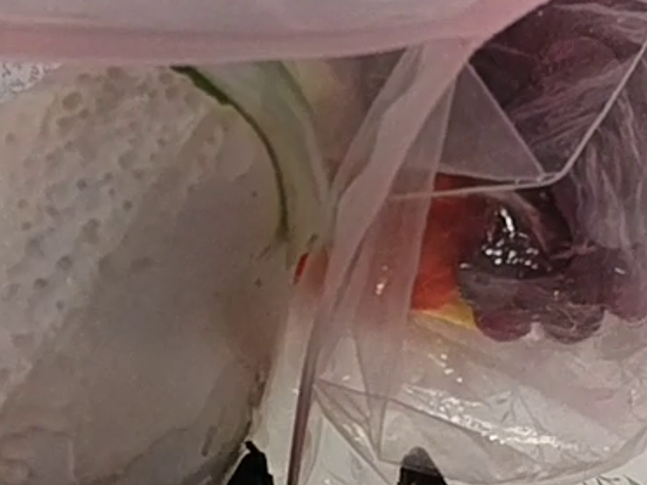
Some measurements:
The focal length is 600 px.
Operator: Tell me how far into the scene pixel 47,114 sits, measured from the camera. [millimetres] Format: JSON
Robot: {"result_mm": 68}
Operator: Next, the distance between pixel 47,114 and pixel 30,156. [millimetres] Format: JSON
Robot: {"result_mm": 6}
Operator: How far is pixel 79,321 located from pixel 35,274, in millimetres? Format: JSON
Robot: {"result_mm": 7}
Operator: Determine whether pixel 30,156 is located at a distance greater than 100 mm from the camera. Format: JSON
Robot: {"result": false}
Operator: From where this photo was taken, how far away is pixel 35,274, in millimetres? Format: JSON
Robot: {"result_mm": 63}
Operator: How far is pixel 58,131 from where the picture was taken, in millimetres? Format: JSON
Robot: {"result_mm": 68}
